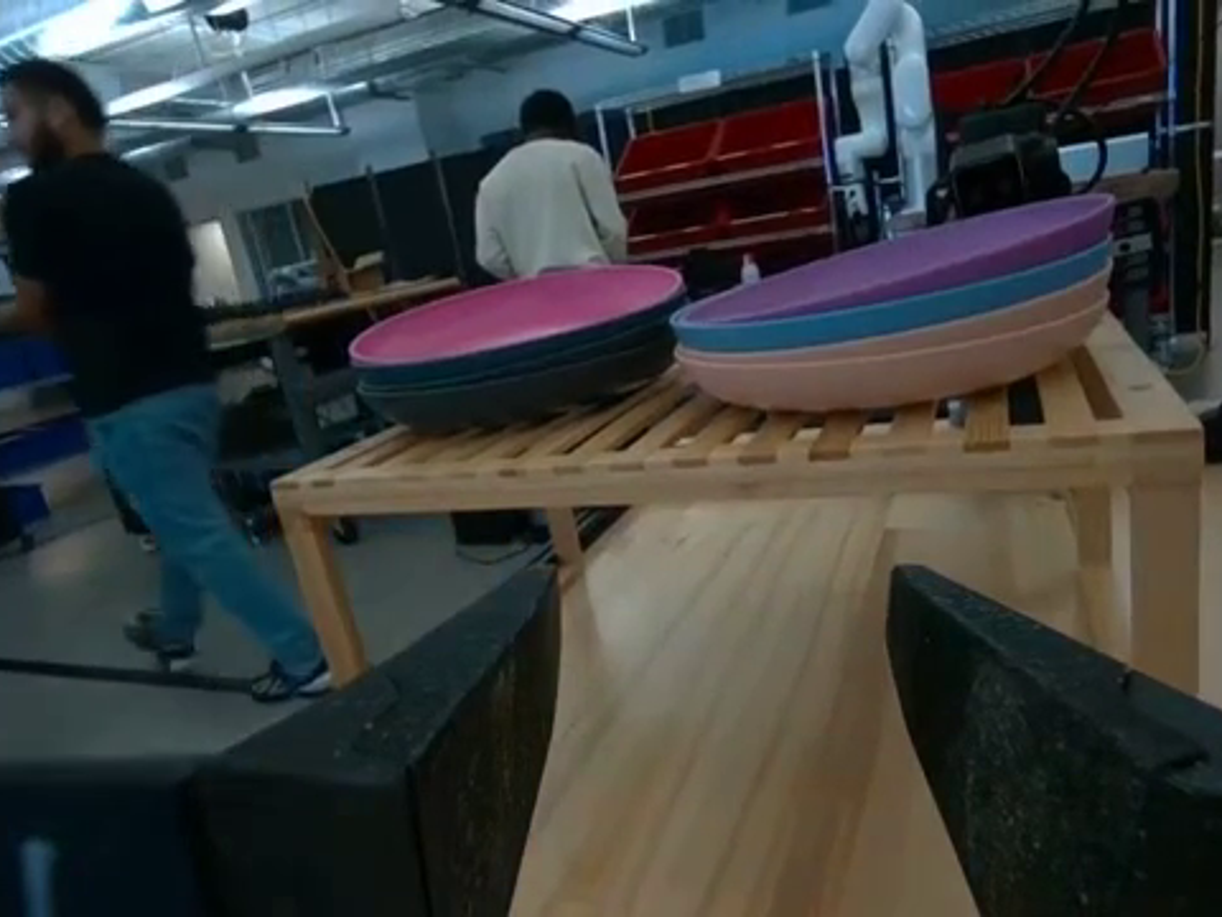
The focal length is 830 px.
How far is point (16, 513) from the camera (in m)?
4.533
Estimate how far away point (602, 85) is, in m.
5.410
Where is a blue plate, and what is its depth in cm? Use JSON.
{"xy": [955, 304], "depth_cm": 30.4}
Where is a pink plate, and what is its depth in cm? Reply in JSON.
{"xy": [894, 380], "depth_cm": 32.0}
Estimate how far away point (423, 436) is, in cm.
46.1
